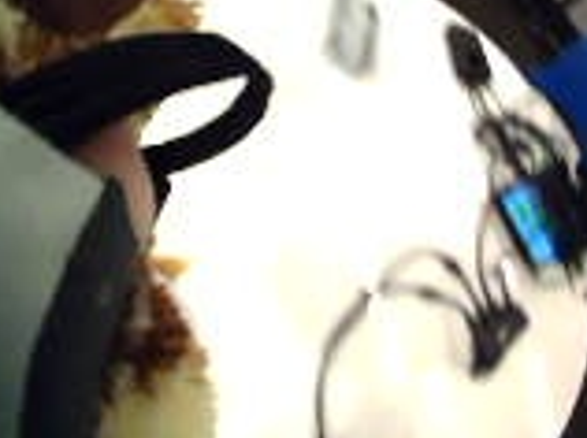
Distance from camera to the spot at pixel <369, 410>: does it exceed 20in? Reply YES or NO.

NO

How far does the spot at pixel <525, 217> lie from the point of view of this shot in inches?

~11.9in

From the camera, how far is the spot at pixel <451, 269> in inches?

~12.1in

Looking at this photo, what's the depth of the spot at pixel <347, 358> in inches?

~11.2in

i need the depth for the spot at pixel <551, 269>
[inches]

~11.3in

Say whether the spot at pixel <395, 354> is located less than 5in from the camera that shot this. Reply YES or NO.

NO

